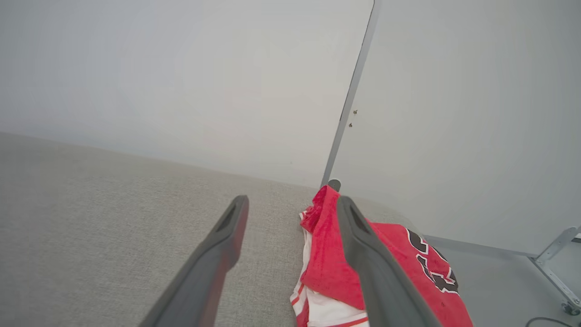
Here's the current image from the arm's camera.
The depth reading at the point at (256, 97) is 0.552 m.
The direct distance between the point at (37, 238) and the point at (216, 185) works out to 0.223 m.
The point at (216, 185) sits 0.390 m from the camera.
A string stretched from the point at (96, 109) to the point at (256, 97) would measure 0.415 m.
